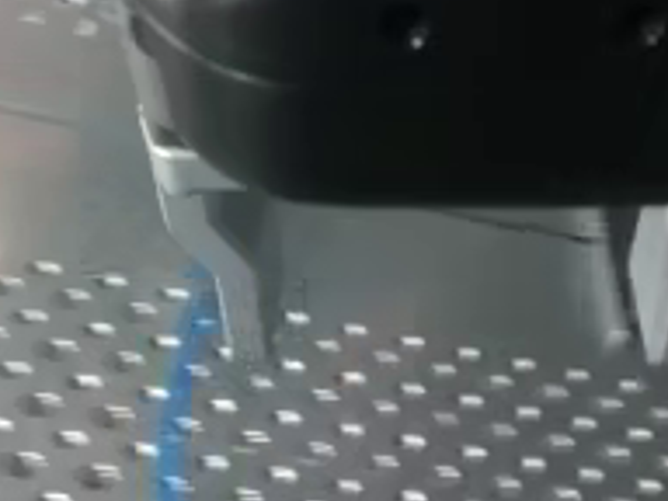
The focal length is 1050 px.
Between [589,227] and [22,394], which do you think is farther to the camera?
[589,227]

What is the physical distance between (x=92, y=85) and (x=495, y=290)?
6.63 inches

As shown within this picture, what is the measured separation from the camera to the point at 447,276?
37.8 cm

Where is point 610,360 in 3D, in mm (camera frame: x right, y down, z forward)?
(98, 39, 369)

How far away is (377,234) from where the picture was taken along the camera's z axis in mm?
385

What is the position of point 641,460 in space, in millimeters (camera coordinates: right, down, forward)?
(101, 69, 342)

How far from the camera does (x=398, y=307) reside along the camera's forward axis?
0.363 metres

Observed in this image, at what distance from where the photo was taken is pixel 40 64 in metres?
0.403

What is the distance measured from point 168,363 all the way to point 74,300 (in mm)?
38

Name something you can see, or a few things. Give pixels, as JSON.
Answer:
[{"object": "blue cable", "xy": [175, 474]}]

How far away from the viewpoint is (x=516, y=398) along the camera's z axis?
0.347 metres

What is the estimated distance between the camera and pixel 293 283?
0.359m

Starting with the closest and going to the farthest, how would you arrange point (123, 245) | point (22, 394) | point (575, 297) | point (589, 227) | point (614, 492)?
point (22, 394)
point (614, 492)
point (123, 245)
point (575, 297)
point (589, 227)

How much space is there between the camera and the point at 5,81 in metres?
0.392

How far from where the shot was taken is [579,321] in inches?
14.90

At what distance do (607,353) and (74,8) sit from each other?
0.809ft

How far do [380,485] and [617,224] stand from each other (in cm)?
16.0

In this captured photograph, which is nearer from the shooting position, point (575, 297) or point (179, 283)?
point (179, 283)
